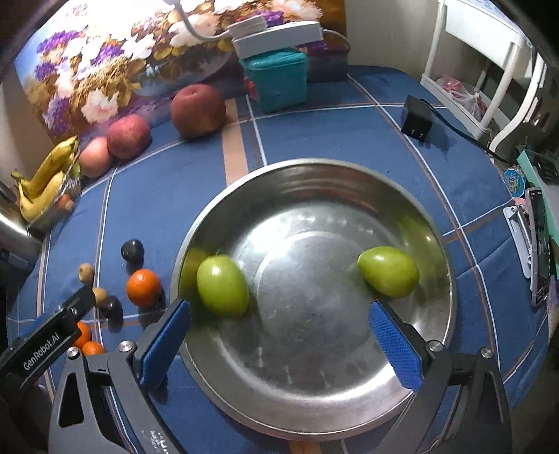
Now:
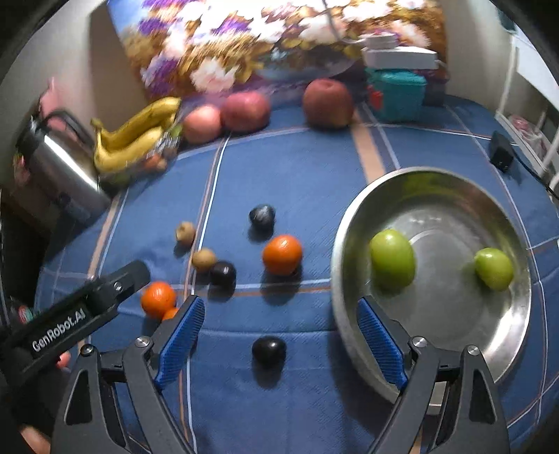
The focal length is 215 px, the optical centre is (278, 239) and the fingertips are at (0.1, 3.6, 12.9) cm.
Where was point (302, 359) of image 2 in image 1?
[178, 379]
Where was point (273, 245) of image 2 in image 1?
[132, 282]
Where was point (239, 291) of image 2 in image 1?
[127, 321]
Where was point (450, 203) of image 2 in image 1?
[330, 196]
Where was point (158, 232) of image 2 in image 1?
[73, 272]
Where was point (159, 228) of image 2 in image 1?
[73, 268]
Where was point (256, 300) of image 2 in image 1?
[139, 328]
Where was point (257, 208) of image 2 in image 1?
[125, 244]
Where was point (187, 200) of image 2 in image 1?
[88, 238]
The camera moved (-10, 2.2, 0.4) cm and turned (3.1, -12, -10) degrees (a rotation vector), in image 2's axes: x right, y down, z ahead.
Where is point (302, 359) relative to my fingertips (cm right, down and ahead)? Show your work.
Match in image 1: (178, 379)
Lens distortion: too large to triangulate
Depth by eye ≈ 15.9 cm
Right of the camera ≈ 2.0 cm
Down from the camera ≈ 10.1 cm
Offset = (right, down, depth) - fingertips = (2.0, 10.1, 15.9) - (0.1, 3.6, 12.9) = (1.9, 6.5, 3.0) cm
Between the fingers? no
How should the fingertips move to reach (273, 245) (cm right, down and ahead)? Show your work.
Match in image 1: (132, 282)
Lens distortion: too large to triangulate
Depth by eye ≈ 17.9 cm
Right of the camera = (x - centre x) * depth / focal length = (273 - 278) * 17.9 / 215 = -0.4 cm
Down from the camera = (y - centre y) * depth / focal length = (245 - 239) * 17.9 / 215 = 0.5 cm
Offset = (right, down, depth) - fingertips = (-0.4, 0.5, 17.9) - (0.1, 3.6, 12.9) = (-0.5, -3.1, 5.0) cm
Between the fingers? no
